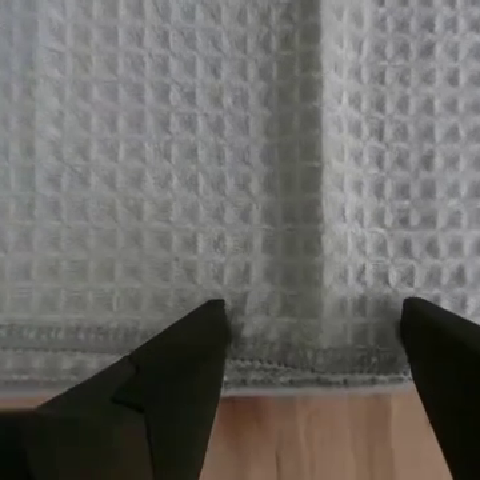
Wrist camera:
Question: I need to point straight at the hem located at <286, 359>. How much left/right, how much up/down? Use a full sentence.
Answer: To line the gripper up with the hem located at <286, 359>, it should move 0.9 cm left and 0.8 cm down.

